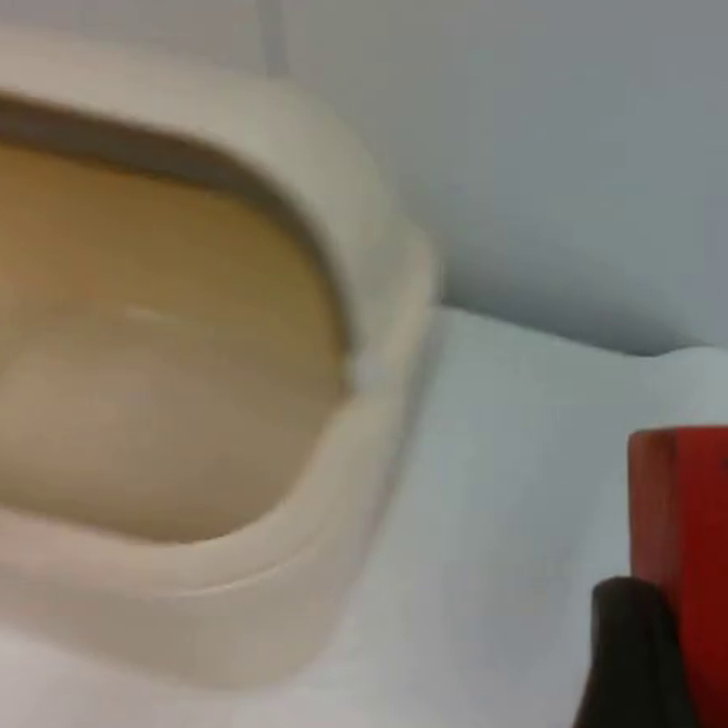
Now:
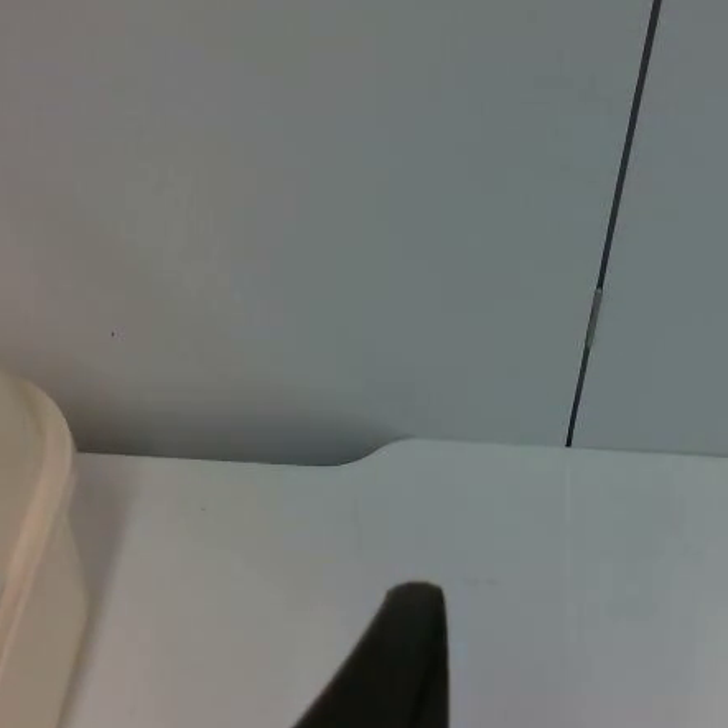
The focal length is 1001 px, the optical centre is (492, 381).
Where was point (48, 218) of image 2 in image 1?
[508, 55]
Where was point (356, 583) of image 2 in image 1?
hidden
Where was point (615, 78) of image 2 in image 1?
out of view
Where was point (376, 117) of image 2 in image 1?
out of view
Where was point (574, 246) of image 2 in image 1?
out of view
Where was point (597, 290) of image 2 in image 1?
out of view
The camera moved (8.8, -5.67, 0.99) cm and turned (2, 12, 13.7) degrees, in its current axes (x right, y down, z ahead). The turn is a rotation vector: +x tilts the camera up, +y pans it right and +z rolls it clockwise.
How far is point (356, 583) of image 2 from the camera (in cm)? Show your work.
Match in image 1: hidden, so can't triangulate
Depth: about 59.4 cm
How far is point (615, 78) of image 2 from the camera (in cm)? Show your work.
Match in image 1: out of view, so can't triangulate
Depth: about 45.8 cm
